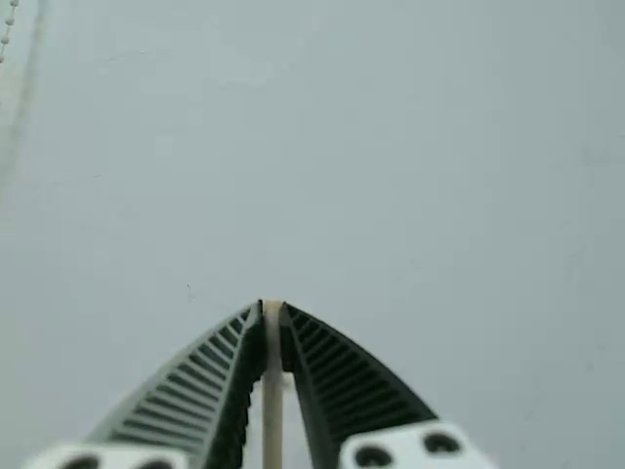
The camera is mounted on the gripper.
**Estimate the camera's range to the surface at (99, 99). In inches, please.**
13 in

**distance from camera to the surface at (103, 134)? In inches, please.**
13 in

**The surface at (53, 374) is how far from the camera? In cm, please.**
30 cm

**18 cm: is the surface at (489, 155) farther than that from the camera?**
yes

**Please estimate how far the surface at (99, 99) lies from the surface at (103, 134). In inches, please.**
1 in

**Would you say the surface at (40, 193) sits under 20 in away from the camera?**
yes

